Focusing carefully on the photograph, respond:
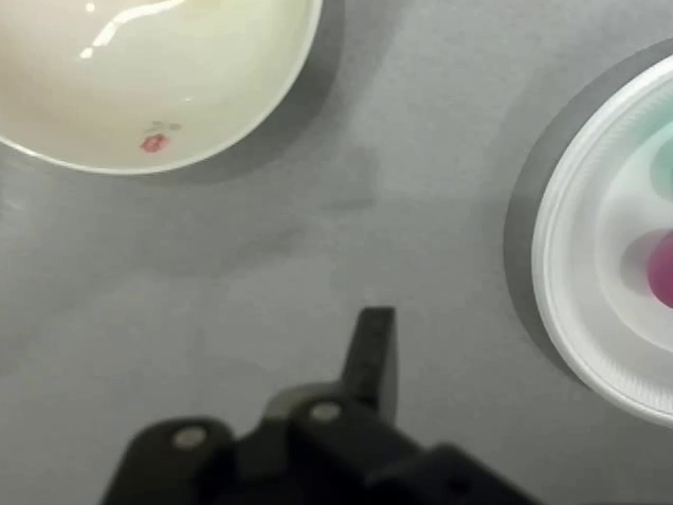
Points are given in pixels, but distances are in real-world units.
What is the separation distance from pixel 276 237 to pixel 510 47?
157 millimetres

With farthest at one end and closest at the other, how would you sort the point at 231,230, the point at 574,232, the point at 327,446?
the point at 231,230, the point at 574,232, the point at 327,446

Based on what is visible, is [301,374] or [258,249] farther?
[301,374]

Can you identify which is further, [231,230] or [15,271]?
[15,271]

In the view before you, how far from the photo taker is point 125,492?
0.103 m

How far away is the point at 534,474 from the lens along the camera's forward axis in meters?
0.470

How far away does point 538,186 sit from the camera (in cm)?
38.1

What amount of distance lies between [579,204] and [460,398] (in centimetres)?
14.5

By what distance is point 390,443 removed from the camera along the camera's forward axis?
108 mm

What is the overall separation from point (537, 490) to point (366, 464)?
411 millimetres

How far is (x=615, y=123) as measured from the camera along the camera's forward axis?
0.341m

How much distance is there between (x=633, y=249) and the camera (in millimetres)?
387

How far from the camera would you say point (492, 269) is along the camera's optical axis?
0.411 metres

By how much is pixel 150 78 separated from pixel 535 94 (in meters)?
0.179

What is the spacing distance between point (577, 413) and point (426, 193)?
16.6cm

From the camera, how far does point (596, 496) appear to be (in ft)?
1.548

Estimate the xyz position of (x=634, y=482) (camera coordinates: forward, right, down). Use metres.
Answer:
(0.463, 0.184, 0.143)

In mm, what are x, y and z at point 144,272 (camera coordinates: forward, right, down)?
(441, -102, 11)

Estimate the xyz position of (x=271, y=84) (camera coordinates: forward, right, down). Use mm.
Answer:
(317, -25, -68)

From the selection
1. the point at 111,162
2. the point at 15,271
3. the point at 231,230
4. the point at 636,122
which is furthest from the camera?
the point at 15,271

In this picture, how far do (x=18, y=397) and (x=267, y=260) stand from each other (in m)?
0.181

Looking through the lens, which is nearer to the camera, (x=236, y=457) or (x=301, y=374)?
(x=236, y=457)

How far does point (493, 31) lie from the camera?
353mm
